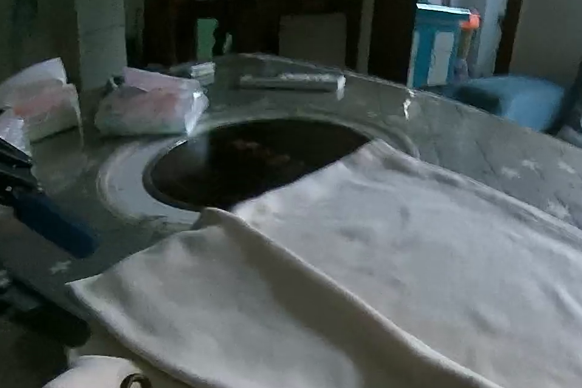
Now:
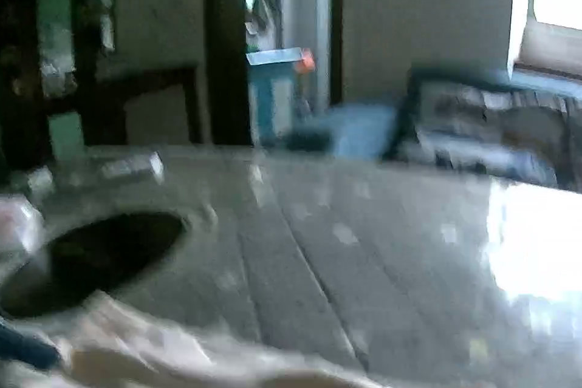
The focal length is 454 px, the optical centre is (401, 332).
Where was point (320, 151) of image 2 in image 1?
[489, 111]
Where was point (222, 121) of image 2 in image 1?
[379, 58]
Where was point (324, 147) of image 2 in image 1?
[492, 108]
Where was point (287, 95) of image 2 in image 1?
[449, 51]
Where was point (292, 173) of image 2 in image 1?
[489, 126]
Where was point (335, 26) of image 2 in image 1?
out of view
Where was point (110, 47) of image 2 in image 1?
out of view
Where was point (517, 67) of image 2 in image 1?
out of view
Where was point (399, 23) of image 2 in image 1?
[579, 6]
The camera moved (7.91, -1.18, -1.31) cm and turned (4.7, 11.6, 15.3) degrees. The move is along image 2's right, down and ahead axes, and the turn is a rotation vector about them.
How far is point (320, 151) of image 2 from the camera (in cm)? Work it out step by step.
In image 1: (489, 111)
Lens distortion: too large to triangulate
Depth by eye ≈ 127.8 cm
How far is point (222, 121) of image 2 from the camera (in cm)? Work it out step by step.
In image 1: (379, 58)
Lens distortion: too large to triangulate
Depth by eye ≈ 233.4 cm
